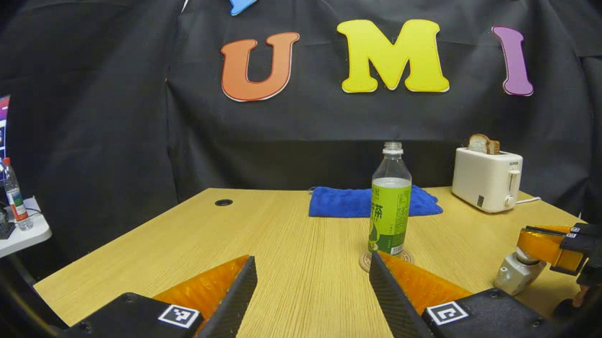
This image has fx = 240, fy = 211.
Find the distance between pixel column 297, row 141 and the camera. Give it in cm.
68.0
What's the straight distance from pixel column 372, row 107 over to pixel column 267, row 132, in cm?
32.8
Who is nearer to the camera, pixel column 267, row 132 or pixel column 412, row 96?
pixel column 412, row 96
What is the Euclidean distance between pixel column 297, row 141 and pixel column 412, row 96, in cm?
37.7
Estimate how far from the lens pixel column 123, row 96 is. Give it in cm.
56.1
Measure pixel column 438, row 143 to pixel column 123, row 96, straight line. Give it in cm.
101.8
